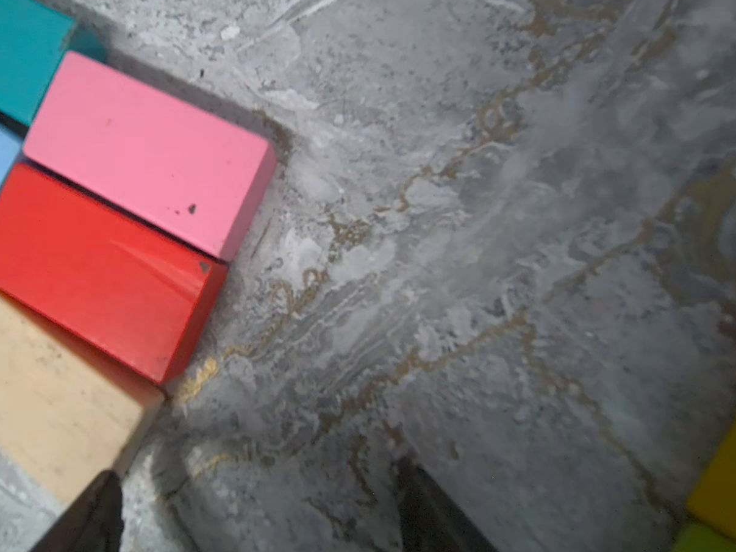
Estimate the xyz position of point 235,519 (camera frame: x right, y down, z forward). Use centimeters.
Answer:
(-3.3, 5.7, 9.9)

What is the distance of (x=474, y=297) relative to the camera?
0.358 feet

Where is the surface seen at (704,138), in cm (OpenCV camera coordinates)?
(7.5, -3.0, 11.7)

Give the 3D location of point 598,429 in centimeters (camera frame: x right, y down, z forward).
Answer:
(4.9, 3.2, 11.0)

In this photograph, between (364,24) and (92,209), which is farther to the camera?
(364,24)

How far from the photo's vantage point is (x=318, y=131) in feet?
0.35

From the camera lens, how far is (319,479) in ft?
0.34

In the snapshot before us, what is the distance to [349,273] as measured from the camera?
0.11m

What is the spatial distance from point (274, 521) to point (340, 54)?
0.11 m

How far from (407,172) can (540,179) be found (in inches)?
1.23

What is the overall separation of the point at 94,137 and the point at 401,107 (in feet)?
0.26

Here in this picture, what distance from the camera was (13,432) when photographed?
0.08 metres

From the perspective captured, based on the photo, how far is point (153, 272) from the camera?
0.09 meters

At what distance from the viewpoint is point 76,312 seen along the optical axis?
8.4cm

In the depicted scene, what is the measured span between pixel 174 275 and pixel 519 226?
0.08m

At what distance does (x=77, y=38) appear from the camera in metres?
0.09

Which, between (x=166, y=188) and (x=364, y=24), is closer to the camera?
(x=166, y=188)

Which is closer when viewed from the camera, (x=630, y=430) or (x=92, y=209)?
(x=92, y=209)

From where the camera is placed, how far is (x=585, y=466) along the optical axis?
0.11m

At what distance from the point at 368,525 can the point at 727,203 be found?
10.7 cm

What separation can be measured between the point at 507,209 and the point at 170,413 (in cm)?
9.8
